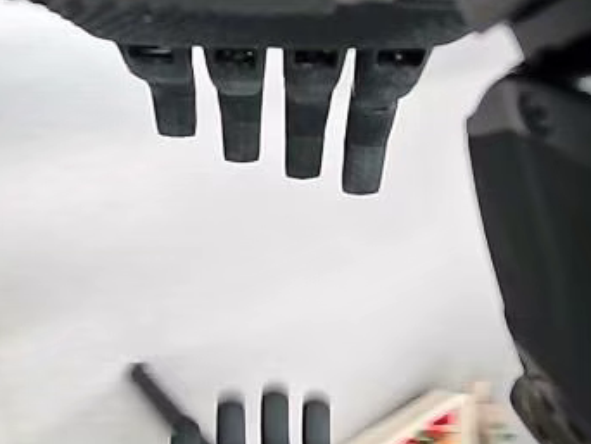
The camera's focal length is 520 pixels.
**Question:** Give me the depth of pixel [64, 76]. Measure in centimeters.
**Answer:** 58.1

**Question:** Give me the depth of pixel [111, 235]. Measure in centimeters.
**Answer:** 66.6

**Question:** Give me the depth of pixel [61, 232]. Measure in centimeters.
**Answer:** 62.6

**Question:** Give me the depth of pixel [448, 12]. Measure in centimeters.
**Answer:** 7.1

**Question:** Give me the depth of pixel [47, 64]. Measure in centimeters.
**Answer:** 56.7

